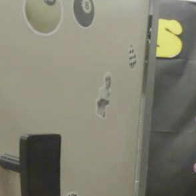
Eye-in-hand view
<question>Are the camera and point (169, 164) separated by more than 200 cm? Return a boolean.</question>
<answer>false</answer>
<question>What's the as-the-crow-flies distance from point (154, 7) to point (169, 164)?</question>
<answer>approx. 74.6 cm</answer>
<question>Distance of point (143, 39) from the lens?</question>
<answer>approx. 43.7 cm</answer>
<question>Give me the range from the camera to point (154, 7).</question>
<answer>approx. 45.6 cm</answer>
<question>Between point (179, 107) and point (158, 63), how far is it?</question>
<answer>approx. 26.2 cm</answer>
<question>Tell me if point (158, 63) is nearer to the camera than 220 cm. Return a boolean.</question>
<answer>true</answer>
